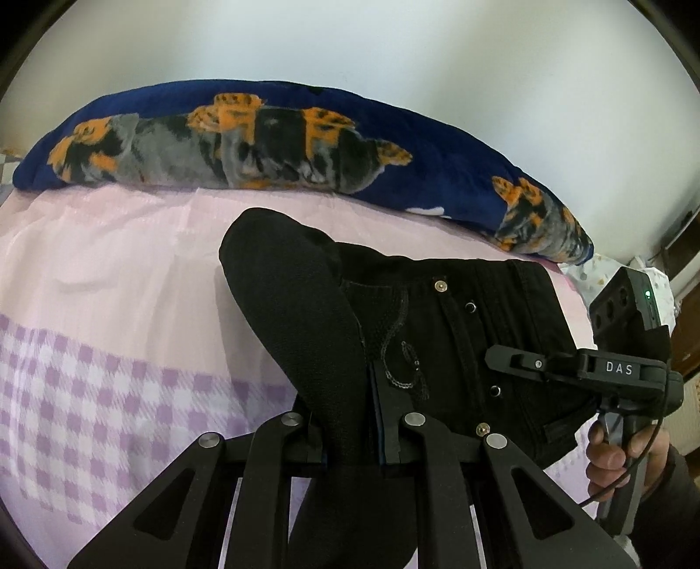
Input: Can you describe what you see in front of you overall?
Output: A black garment with metal buttons lies on a pink and purple bed covering, with my gripper's fingers at it. Behind it is a long navy cushion-like item with orange and grey designs, against a pale wall. On the right, a person's hand holds another black gripper device marked DAS.
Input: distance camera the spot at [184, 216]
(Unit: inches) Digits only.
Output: 8.2
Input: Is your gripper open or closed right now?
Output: It is partly open, with black fabric between its fingers.
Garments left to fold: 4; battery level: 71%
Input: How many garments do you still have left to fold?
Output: I have 4 garments left to fold.
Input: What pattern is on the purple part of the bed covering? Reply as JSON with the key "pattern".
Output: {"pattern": "gingham check"}
